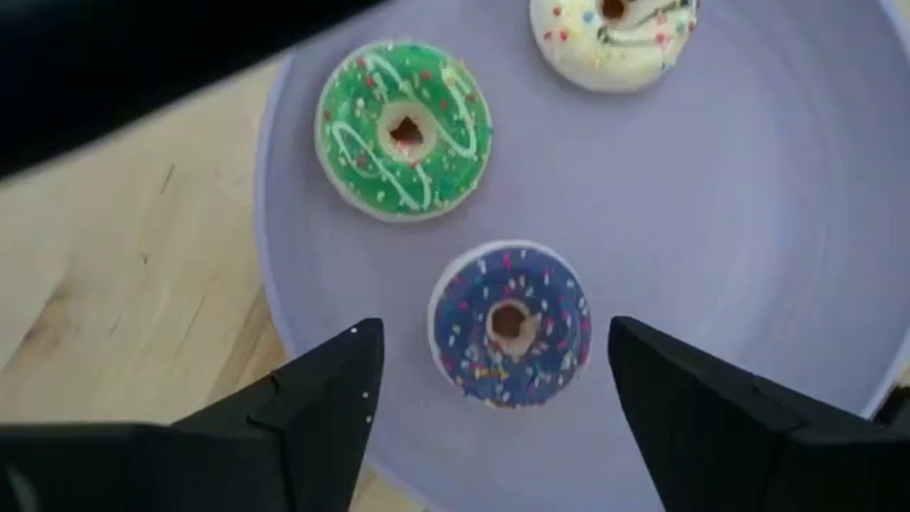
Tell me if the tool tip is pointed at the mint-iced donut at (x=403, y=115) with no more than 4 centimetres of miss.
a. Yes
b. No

b

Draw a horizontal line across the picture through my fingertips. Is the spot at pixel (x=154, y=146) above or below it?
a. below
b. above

b

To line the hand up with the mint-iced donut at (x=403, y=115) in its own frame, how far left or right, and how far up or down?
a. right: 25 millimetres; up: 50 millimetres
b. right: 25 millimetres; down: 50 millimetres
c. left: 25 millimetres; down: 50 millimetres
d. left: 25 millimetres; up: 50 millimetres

d

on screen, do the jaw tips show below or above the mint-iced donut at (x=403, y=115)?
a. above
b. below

b

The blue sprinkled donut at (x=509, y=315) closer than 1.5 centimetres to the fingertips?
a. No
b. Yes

a

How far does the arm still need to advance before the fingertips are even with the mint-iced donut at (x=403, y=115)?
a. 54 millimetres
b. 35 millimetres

b

